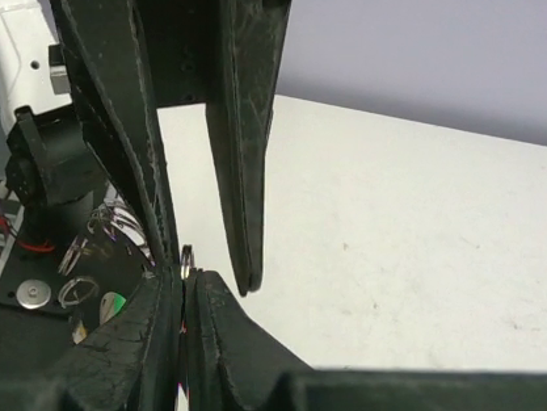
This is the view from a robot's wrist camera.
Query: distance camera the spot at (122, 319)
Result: Around 0.103 meters
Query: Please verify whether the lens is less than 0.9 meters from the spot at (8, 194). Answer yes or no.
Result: Yes
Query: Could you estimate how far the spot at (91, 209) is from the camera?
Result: Around 0.515 meters
